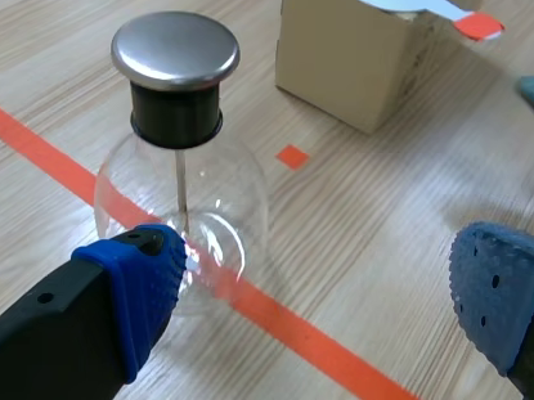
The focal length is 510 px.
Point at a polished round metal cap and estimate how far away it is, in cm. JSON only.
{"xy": [169, 50], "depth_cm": 19.2}
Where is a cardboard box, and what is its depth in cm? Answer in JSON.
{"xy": [355, 59], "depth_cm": 35.8}
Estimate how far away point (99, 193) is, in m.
0.251
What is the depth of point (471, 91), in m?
0.440
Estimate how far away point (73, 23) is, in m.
0.450
